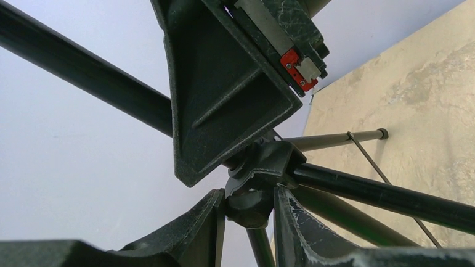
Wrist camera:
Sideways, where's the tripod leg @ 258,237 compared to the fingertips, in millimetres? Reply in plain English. Roughly 4 mm to the right for the tripod leg @ 258,237.
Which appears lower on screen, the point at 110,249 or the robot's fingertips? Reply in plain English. The point at 110,249 is lower in the photo.
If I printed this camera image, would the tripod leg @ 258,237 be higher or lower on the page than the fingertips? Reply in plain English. The tripod leg @ 258,237 is lower in the camera image.
